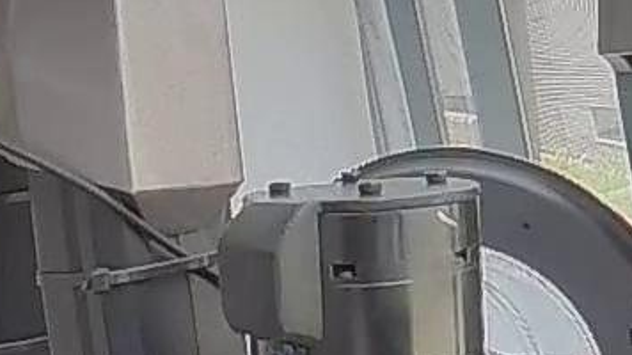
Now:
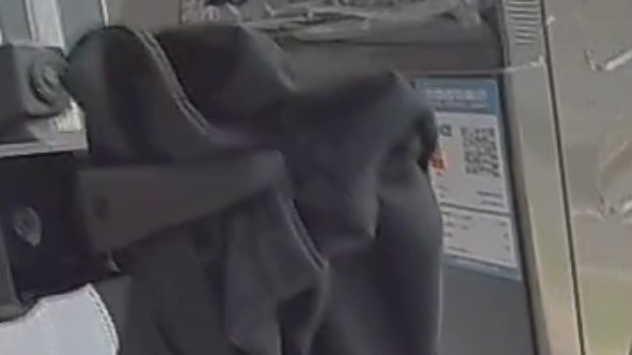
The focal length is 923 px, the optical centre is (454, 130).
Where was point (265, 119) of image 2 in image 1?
moved
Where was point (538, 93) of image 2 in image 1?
out of view
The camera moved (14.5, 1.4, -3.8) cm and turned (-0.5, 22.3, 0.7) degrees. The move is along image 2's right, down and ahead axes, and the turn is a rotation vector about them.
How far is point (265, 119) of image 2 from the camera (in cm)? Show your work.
Same point in image 1: it moved, so can't triangulate
Depth ~ 27.8 cm
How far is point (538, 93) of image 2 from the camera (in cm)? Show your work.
Same point in image 1: out of view, so can't triangulate
Depth ~ 48.0 cm
